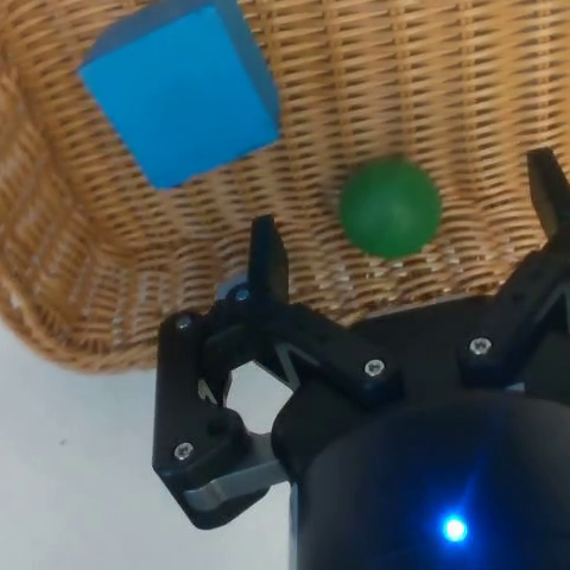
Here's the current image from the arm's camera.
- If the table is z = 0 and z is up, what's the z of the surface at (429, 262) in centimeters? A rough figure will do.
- roughly 4 centimetres
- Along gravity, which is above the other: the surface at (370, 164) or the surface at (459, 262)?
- the surface at (459, 262)
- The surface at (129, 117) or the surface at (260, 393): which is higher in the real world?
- the surface at (129, 117)
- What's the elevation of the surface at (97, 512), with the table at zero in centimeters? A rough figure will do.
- roughly 0 centimetres
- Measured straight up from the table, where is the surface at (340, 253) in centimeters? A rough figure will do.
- roughly 3 centimetres
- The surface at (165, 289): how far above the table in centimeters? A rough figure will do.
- roughly 3 centimetres
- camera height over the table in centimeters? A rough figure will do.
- roughly 30 centimetres
